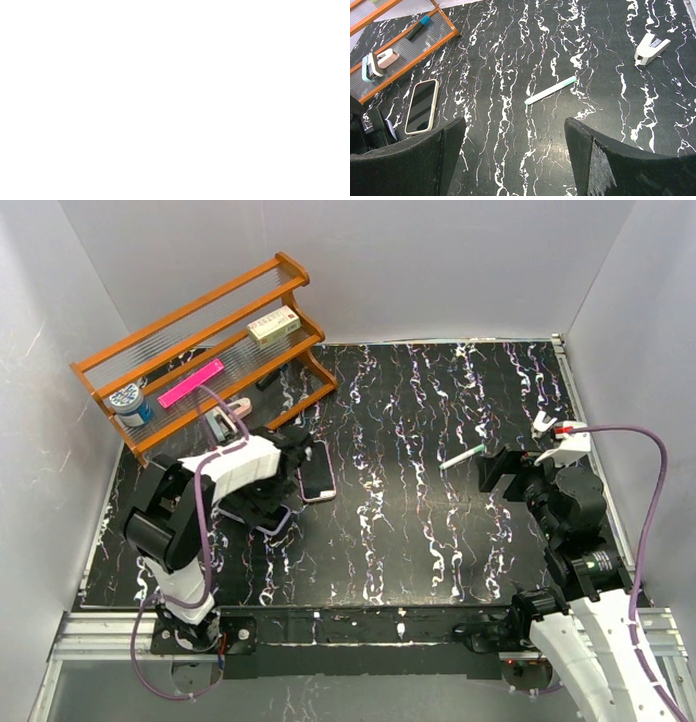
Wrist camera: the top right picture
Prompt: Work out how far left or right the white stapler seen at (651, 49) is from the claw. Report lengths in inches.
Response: right by 10.3 inches

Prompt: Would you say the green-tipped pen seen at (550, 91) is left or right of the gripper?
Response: right

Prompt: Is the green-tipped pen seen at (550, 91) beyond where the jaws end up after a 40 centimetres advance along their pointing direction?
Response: no

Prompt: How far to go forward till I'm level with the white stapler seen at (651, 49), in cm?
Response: roughly 20.9 centimetres

